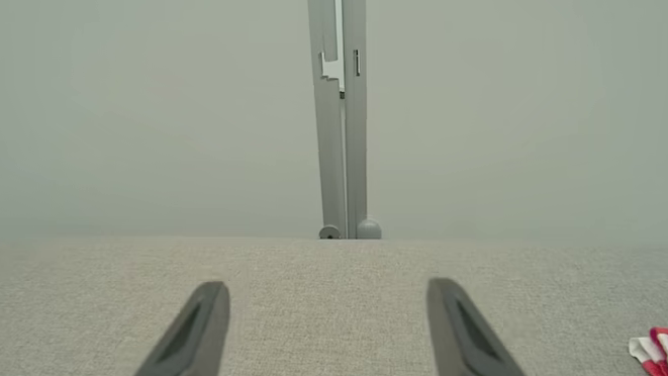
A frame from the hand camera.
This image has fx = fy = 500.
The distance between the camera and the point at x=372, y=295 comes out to 37.8 cm.
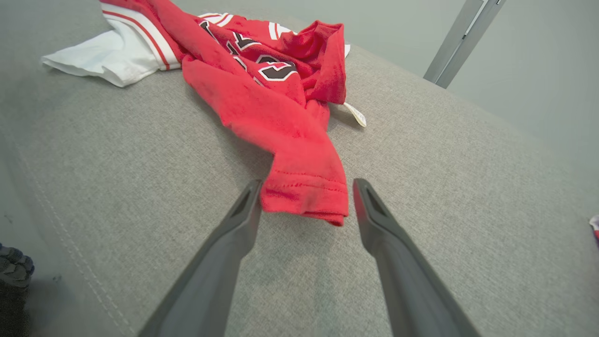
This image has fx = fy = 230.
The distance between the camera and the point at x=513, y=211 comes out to 19.7 cm.
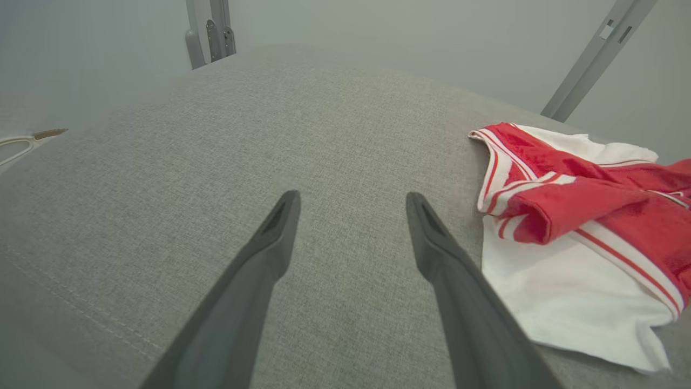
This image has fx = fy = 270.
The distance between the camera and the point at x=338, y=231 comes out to 19.2 cm.
